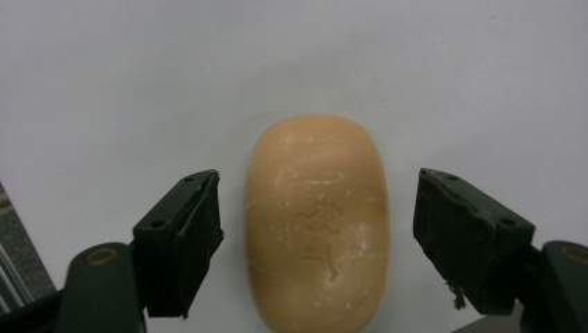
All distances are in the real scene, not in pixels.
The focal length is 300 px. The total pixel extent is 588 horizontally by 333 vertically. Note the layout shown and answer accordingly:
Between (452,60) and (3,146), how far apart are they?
20.8 cm

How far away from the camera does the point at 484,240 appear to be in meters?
0.068

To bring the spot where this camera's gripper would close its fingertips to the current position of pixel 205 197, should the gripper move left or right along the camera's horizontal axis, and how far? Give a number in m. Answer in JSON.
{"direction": "left", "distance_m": 0.035}

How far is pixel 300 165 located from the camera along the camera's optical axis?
0.384 ft

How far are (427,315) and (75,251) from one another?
0.569 feet

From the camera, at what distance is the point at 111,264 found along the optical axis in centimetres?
6.2

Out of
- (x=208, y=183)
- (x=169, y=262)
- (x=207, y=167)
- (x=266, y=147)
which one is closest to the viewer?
(x=169, y=262)

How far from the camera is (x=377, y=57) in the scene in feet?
0.447

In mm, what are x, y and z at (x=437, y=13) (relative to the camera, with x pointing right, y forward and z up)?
(65, 135, 69)

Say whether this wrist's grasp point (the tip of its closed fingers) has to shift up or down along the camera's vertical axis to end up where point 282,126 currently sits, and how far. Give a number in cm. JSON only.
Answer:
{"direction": "up", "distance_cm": 2.4}

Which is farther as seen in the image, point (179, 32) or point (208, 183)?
point (179, 32)

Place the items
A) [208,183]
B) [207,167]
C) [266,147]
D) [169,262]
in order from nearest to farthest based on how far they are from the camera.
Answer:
[169,262] → [208,183] → [266,147] → [207,167]

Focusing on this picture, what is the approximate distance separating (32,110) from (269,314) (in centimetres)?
13.7

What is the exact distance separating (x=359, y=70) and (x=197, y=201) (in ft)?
0.311

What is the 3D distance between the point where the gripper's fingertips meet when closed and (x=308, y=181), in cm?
0.5

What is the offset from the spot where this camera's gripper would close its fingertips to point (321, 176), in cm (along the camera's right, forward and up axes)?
(0.1, 0.3, 0.4)

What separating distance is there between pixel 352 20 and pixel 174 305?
0.129m

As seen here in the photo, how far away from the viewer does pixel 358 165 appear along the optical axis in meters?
0.120

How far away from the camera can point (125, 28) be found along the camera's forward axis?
0.132 m

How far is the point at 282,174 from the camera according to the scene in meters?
0.117

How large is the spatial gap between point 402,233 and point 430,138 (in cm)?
4.7

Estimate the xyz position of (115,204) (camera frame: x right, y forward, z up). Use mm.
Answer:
(-83, 139, -18)

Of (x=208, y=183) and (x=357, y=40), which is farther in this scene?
(x=357, y=40)

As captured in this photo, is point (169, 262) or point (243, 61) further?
point (243, 61)

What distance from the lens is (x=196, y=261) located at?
0.077 meters

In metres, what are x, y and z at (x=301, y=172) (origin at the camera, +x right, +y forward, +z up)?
(0.003, 0.116, -0.002)

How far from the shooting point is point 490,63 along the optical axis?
137 millimetres
